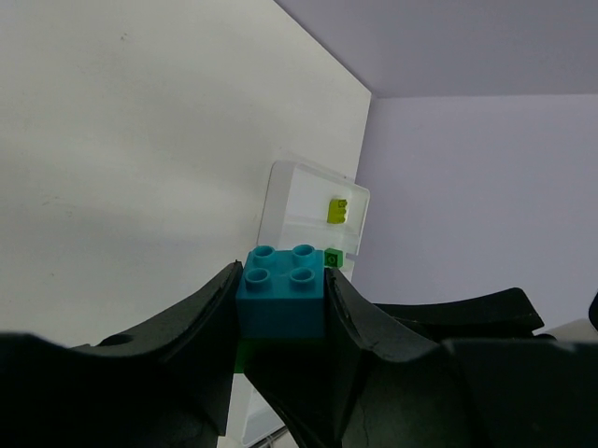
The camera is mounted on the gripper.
Prompt: Estimate the distance from the camera to the tray located at [299, 196]. Use m.
Response: Approx. 0.614m.

Prompt: Estimate the distance from the camera to the teal brick located at [281, 290]. Use m.
Response: Approx. 0.126m.

Prompt: Estimate the distance from the camera to the spot at [463, 218]. Use m.
Response: Approx. 0.682m.

Prompt: Estimate the distance from the camera to the spot at [501, 313]. Use m.
Response: Approx. 0.164m.

Prompt: Estimate the distance from the camera to the spot at [49, 166]. Use m.
Response: Approx. 0.313m.

Prompt: Estimate the distance from the camera to the spot at [242, 35]. Use m.
Response: Approx. 0.457m.

Prompt: how far is the teal brick located at [281, 290] from the tray located at [299, 196] in real life
Use m.
Response: Approx. 0.494m.

Prompt: How far does the spot at [261, 52] lie from the point of view of this shot in m?
Response: Approx. 0.489m.

